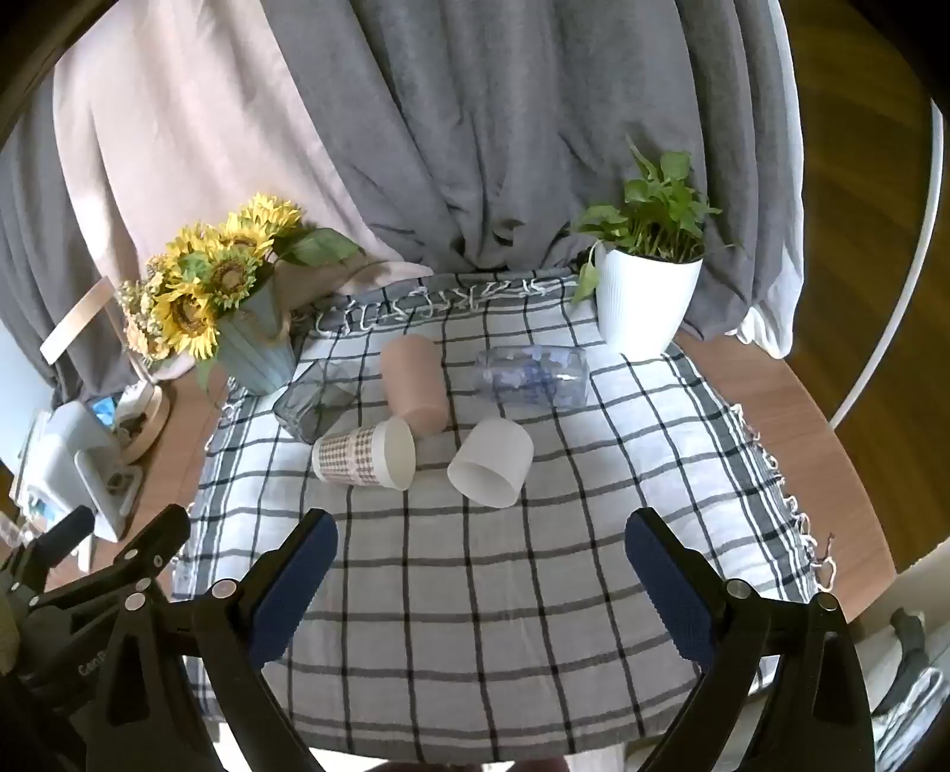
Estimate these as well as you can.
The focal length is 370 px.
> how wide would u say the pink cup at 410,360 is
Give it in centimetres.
6.7 cm
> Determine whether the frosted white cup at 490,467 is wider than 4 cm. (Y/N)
Y
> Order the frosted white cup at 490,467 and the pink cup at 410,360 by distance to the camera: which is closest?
The frosted white cup
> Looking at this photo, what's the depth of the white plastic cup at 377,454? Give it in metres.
0.318 m
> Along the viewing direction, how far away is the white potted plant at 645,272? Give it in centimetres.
35.5 cm
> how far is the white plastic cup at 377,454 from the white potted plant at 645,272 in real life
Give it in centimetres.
33.6 cm
